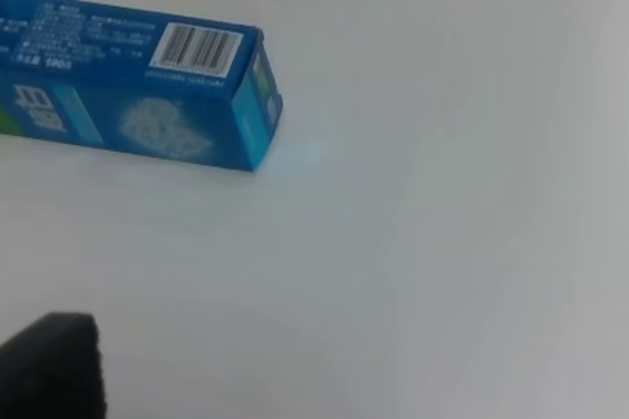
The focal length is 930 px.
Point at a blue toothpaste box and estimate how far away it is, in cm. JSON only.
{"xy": [25, 64], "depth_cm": 40.8}
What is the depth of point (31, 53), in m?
0.412
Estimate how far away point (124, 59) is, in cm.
40.8
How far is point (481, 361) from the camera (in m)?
0.386
